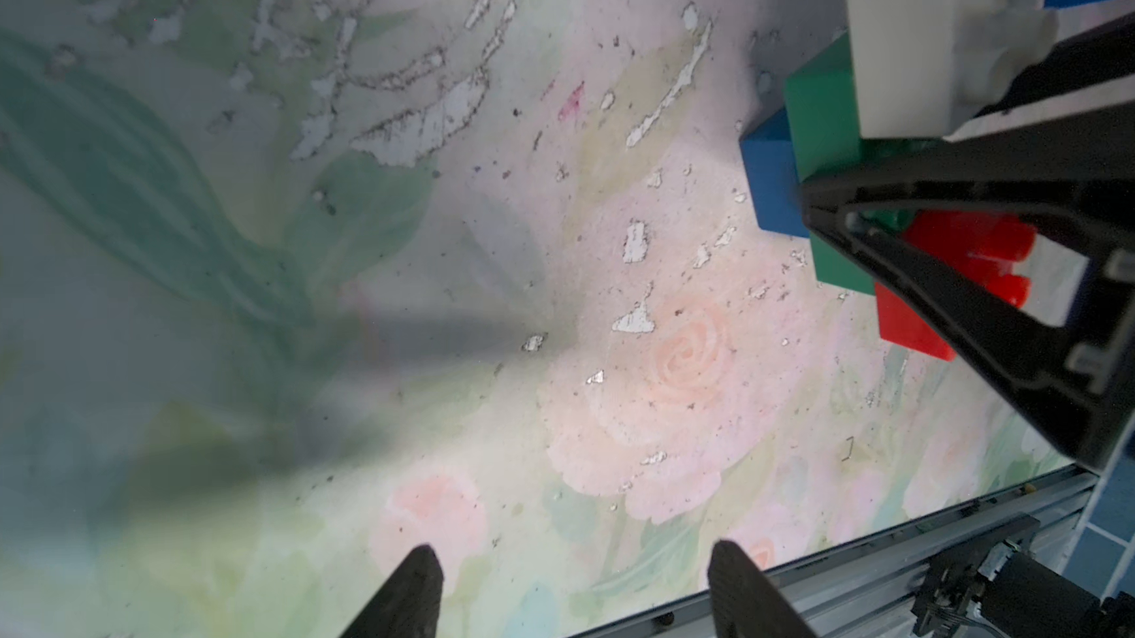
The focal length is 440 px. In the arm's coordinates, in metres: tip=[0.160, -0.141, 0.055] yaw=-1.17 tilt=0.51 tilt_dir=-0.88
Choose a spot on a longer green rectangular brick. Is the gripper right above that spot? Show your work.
Longer green rectangular brick: pixel (823, 109)
Where the gripper would land: (506, 437)
Error right in the picture ≈ 0.079 m
Error up in the picture ≈ 0.086 m
Picture right, in the arm's axes = (cos(yaw), sin(yaw)) = (cos(-1.17), sin(-1.17)) = (0.390, -0.921)
Picture up, in the arm's axes = (-sin(yaw), cos(yaw)) = (0.921, 0.390)
Move = error right × picture right + error up × picture up = 0.079 × (0.390, -0.921) + 0.086 × (0.921, 0.390) = (0.110, -0.039) m
Goal = tip + move = (0.160, -0.141) + (0.110, -0.039) = (0.270, -0.180) m
Length of the move = √(0.110² + (-0.039)²) = 0.117 m
Lined up (within 0.02 m)? 0.117 ≥ 0.02, so no
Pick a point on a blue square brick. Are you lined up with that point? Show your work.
Blue square brick: pixel (767, 184)
Where the gripper would land: (506, 437)
Error right in the picture ≈ 0.088 m
Error up in the picture ≈ 0.066 m
Picture right, in the arm's axes = (cos(yaw), sin(yaw)) = (cos(-1.17), sin(-1.17)) = (0.390, -0.921)
Picture up, in the arm's axes = (-sin(yaw), cos(yaw)) = (0.921, 0.390)
Move = error right × picture right + error up × picture up = 0.088 × (0.390, -0.921) + 0.066 × (0.921, 0.390) = (0.095, -0.055) m
Goal = tip + move = (0.160, -0.141) + (0.095, -0.055) = (0.255, -0.196) m
Length of the move = √(0.095² + (-0.055)²) = 0.110 m
Lined up (within 0.02 m)? 0.110 ≥ 0.02, so no
